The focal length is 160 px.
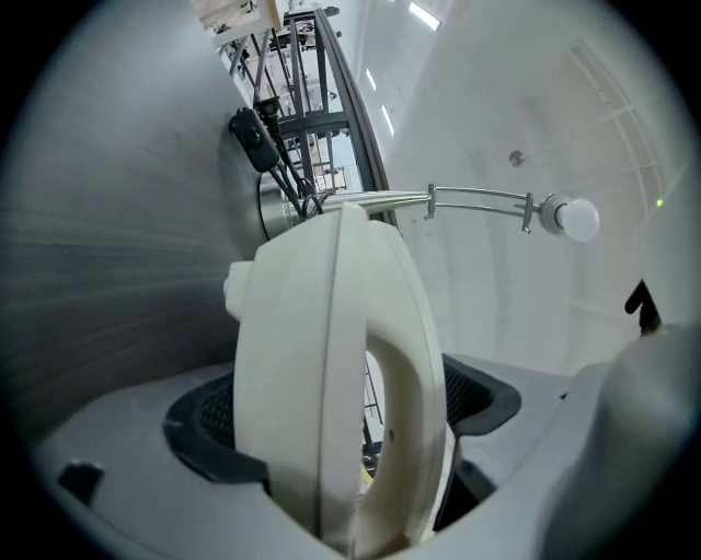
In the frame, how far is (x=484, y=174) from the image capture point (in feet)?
7.18

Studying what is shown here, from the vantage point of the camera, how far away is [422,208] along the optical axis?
4.40 m

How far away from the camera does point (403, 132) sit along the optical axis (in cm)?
217.1

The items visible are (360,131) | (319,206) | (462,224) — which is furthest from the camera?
(462,224)

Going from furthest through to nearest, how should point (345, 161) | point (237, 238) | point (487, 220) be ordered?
point (345, 161) → point (487, 220) → point (237, 238)

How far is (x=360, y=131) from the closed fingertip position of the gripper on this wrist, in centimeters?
64.0

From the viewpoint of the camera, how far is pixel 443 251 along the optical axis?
403.4 centimetres

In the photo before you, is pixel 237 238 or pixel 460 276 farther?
pixel 460 276

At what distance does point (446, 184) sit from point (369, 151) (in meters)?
3.91

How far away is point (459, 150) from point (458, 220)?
1.50 m

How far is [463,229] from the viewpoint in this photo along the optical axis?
316.3 cm

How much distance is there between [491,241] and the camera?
8.360 feet

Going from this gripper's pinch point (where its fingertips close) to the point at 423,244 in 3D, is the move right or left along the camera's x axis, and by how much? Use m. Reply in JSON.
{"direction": "right", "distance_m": 2.220}

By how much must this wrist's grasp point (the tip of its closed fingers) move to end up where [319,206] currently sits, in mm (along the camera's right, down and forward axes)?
(-49, -145, 88)

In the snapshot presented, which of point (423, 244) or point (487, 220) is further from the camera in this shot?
point (423, 244)

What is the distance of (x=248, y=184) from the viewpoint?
14.1 cm

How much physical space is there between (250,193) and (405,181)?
462.3 cm

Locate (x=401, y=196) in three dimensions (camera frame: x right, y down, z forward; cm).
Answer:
(7.4, -12.1, 22.3)

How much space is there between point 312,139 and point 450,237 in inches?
152.30

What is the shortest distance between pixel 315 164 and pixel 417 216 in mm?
3340

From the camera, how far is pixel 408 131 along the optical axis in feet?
6.98

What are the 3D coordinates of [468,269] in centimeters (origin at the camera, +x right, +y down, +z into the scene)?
(266.3, -19.4, 331.1)

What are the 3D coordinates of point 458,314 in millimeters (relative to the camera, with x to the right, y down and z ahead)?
(2829, 966, 3877)

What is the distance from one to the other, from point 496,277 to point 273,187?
12.398 feet

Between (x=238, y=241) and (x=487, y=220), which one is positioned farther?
(x=487, y=220)

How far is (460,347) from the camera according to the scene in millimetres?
3862

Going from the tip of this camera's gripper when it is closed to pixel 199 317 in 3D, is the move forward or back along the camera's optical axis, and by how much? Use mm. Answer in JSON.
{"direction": "back", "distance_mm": 43}
